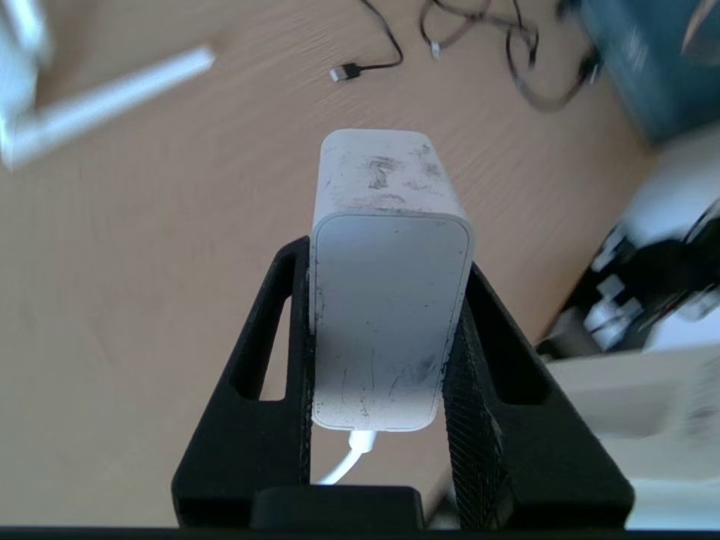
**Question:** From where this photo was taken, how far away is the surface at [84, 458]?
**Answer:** The photo places the surface at [84, 458] at a depth of 31.2 cm.

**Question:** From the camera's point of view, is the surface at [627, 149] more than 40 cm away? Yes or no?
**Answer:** yes

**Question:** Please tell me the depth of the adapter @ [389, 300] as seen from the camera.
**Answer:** The estimated depth of the adapter @ [389, 300] from the camera is 9.7 cm.

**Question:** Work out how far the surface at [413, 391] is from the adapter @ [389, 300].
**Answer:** The distance of the surface at [413, 391] from the adapter @ [389, 300] is about 2.5 cm.

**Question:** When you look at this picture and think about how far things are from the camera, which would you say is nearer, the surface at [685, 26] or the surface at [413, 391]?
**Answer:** When the surface at [685, 26] and the surface at [413, 391] are compared by distance to the camera, the closer is the surface at [413, 391].

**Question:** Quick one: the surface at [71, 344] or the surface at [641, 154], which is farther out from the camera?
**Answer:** Of the pair the surface at [641, 154] and the surface at [71, 344], the one farther out is the surface at [641, 154].

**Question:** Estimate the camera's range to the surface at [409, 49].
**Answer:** The camera is separated from the surface at [409, 49] by 58.9 cm.

